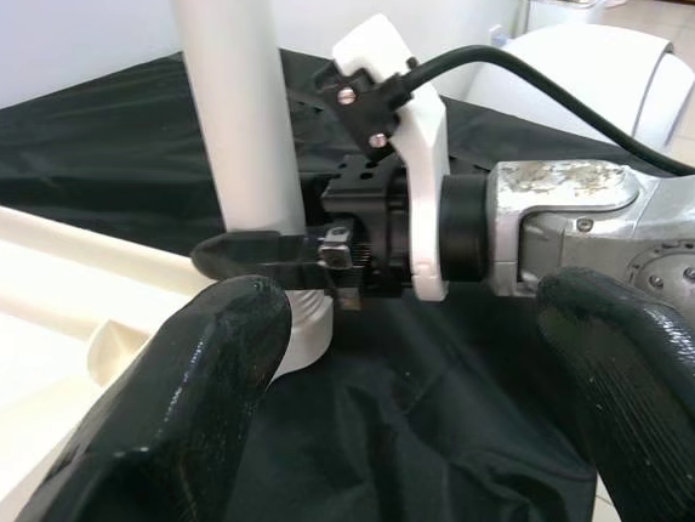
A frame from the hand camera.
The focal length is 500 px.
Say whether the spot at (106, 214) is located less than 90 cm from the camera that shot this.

Yep.

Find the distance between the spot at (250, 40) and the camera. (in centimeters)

I'd estimate 20.1 cm.

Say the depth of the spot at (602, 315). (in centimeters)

Looks like 7.7 cm.

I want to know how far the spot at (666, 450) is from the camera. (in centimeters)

Maybe 6.1 cm.

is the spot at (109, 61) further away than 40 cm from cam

Yep.

